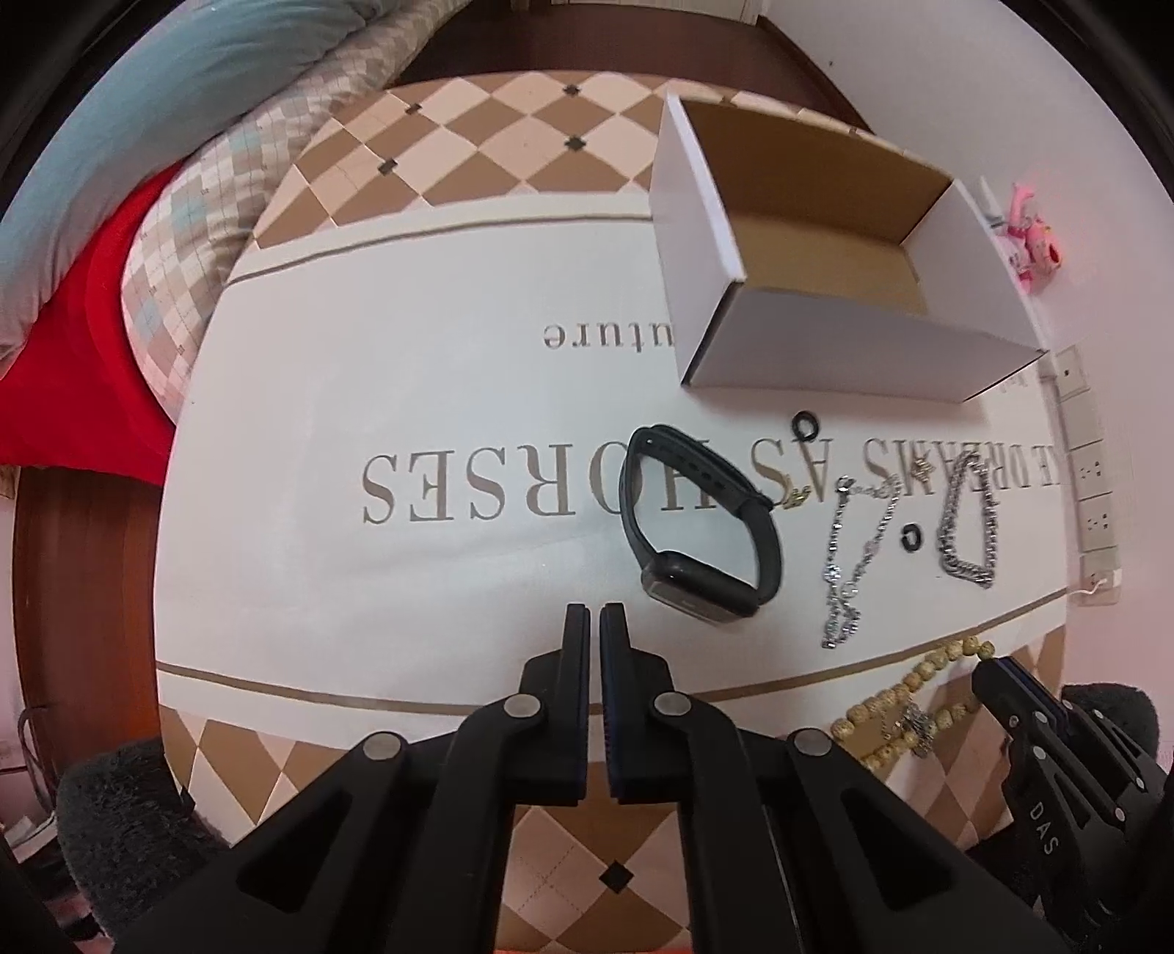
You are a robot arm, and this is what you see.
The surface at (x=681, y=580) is four centimetres above the work surface.
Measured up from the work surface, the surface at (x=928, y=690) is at zero centimetres.
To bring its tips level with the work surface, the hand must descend three centimetres.
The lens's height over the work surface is seventeen centimetres.
